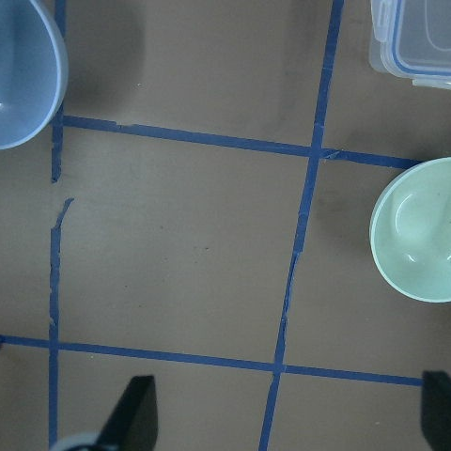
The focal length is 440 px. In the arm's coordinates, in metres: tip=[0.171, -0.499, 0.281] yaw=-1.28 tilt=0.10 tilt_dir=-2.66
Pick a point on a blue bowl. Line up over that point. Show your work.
Blue bowl: pixel (8, 49)
Where the gripper would land: (260, 224)
Gap right in the image ≈ -0.223 m
Gap up in the image ≈ 0.170 m
Image right, in the arm's axes = (cos(yaw), sin(yaw)) = (cos(-1.28), sin(-1.28)) = (0.287, -0.958)
Image up, in the arm's axes = (-sin(yaw), cos(yaw)) = (0.958, 0.287)
Move = gap right · image right + gap up · image up = -0.223 · (0.287, -0.958) + 0.170 · (0.958, 0.287) = (0.099, 0.262) m
Target = tip + move = (0.171, -0.499) + (0.099, 0.262) = (0.270, -0.237) m
Length of the move = √(0.099² + 0.262²) = 0.280 m
Already lined up (within 0.02 m)? 0.280 ≥ 0.02, so no
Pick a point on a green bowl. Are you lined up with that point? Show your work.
Green bowl: pixel (444, 232)
Where the gripper would land: (260, 224)
Gap right in the image ≈ 0.185 m
Gap up in the image ≈ -0.012 m
Image right, in the arm's axes = (cos(yaw), sin(yaw)) = (cos(-1.28), sin(-1.28)) = (0.287, -0.958)
Image up, in the arm's axes = (-sin(yaw), cos(yaw)) = (0.958, 0.287)
Move = gap right · image right + gap up · image up = 0.185 · (0.287, -0.958) + (-0.012) · (0.958, 0.287) = (0.042, -0.181) m
Target = tip + move = (0.171, -0.499) + (0.042, -0.181) = (0.213, -0.680) m
Length of the move = √(0.042² + (-0.181)²) = 0.186 m
Lined up (within 0.02 m)? 0.186 ≥ 0.02, so no
